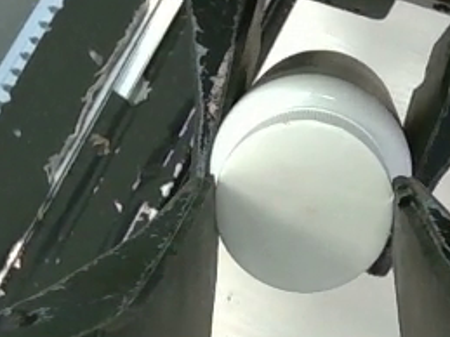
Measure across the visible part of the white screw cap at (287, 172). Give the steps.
Actual size ≈ 4.6 cm
Edges: (212, 172), (410, 172)
Apparent size = 410 − 212 = 198 px
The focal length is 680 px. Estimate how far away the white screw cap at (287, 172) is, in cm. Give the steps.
Distance from the camera = focal length × actual size ÷ apparent size = 680 × 4.6 ÷ 198 = 15.8 cm
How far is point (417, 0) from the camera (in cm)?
21.3
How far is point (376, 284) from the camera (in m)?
0.10
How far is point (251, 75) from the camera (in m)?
0.20
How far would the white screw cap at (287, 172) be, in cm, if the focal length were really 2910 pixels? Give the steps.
Distance from the camera = focal length × actual size ÷ apparent size = 2910 × 4.6 ÷ 198 = 67.6 cm
